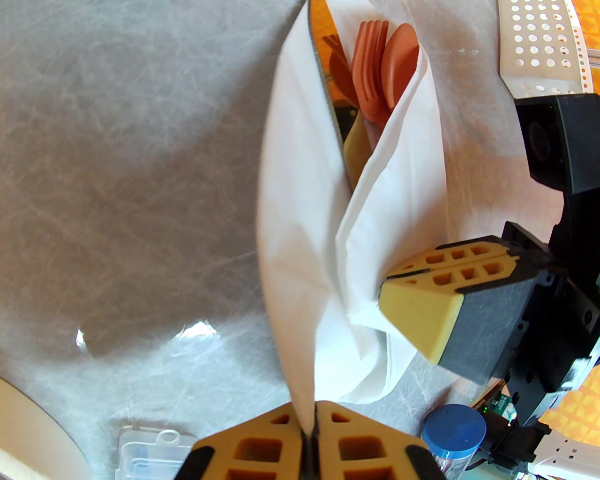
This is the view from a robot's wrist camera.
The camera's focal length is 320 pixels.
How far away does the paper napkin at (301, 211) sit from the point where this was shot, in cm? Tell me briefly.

The paper napkin at (301, 211) sits 11.9 centimetres from the camera.

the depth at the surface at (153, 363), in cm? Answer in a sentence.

From the lens, the surface at (153, 363) is about 10.6 centimetres away.

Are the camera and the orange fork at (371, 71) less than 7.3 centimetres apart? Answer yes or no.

no

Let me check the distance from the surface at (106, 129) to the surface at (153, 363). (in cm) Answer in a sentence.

A straight line from the surface at (106, 129) to the surface at (153, 363) would be 8.6 centimetres long.

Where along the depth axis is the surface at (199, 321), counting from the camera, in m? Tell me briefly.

The surface at (199, 321) sits 0.113 metres from the camera.

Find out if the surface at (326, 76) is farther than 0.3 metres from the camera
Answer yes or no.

no

